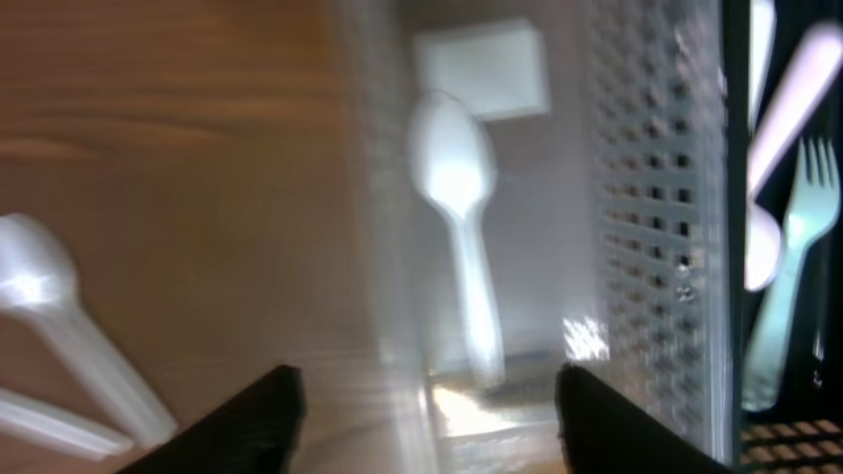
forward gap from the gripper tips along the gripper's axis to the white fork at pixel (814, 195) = 15.7 centimeters
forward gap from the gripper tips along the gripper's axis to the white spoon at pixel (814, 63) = 17.9 centimeters
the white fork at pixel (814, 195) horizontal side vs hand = right
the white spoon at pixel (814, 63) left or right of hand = right
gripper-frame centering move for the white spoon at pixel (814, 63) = right by 21.2 centimeters, up by 5.6 centimeters
